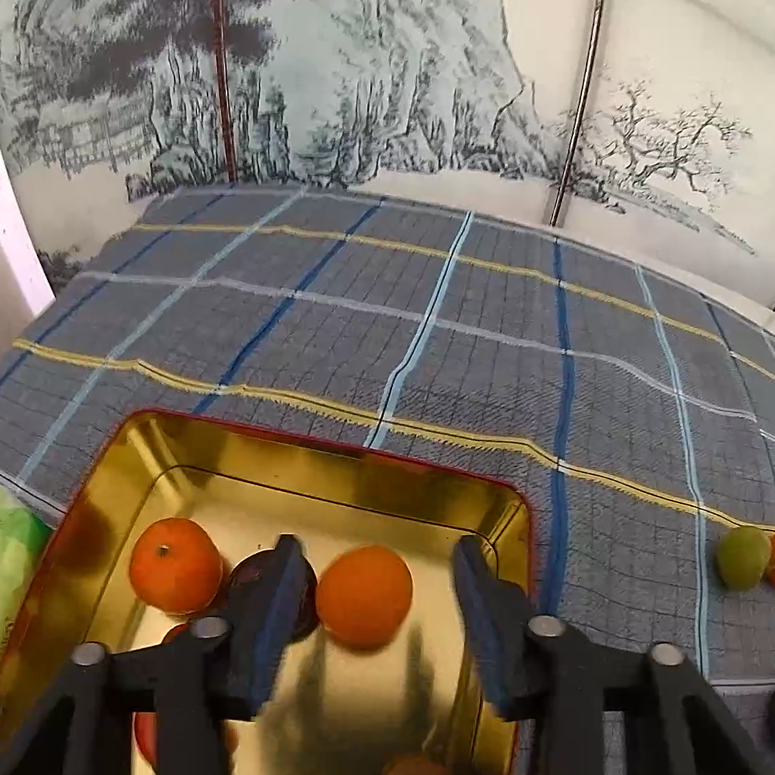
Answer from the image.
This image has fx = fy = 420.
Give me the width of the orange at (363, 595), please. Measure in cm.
Roughly 3.7 centimeters.

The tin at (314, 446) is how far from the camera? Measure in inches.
6.4 inches from the camera.

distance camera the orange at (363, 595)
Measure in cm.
Approximately 15.2 centimeters.

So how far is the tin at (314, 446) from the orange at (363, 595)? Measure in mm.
Somewhere around 60 millimeters.

